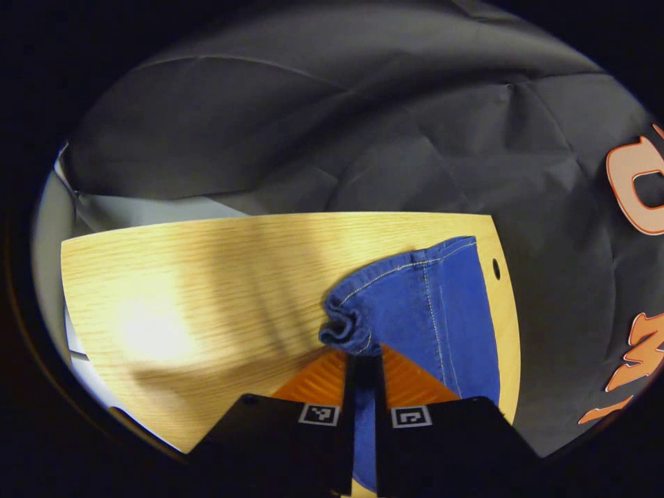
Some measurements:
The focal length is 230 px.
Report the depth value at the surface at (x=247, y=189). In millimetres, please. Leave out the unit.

742

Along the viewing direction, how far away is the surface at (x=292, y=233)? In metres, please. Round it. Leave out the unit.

0.14

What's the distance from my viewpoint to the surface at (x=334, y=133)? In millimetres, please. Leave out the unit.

519

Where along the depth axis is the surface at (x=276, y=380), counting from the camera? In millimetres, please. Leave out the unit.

103

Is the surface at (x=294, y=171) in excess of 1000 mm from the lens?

nope

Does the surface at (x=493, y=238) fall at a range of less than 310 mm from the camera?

nope

